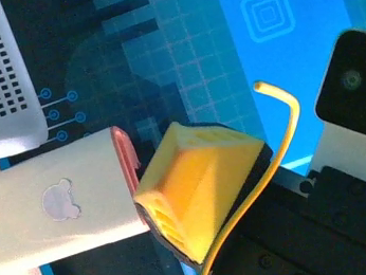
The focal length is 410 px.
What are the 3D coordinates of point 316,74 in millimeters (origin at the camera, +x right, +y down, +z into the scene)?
(218, -103, 679)

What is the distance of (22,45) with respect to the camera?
0.678 metres

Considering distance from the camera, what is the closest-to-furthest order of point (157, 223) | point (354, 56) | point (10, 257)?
1. point (157, 223)
2. point (354, 56)
3. point (10, 257)

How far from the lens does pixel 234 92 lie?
682 mm

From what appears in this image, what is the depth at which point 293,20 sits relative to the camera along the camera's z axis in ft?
2.217

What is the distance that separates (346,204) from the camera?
16.5cm

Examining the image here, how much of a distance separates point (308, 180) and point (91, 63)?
21.97 inches

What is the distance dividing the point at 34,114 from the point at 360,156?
0.467 m

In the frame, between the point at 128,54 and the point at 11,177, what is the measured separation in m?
0.293

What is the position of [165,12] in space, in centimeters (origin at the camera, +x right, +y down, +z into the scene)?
(-2.8, -20.3, 67.8)

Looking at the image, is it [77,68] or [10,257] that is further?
[77,68]

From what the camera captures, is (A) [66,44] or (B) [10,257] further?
(A) [66,44]

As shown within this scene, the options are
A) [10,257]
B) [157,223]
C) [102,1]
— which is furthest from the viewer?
[102,1]

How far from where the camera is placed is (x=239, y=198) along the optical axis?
0.554 ft

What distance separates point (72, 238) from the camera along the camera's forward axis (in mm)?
466

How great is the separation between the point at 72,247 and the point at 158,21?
38.7 centimetres

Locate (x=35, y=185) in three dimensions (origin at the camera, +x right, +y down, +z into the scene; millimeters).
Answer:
(-169, 55, 471)

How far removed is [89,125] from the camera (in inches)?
26.88

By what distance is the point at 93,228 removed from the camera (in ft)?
1.522

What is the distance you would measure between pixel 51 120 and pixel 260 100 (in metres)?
0.346

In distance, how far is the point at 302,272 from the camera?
164 mm

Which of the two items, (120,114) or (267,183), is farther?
(120,114)

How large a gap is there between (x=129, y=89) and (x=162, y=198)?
570 mm
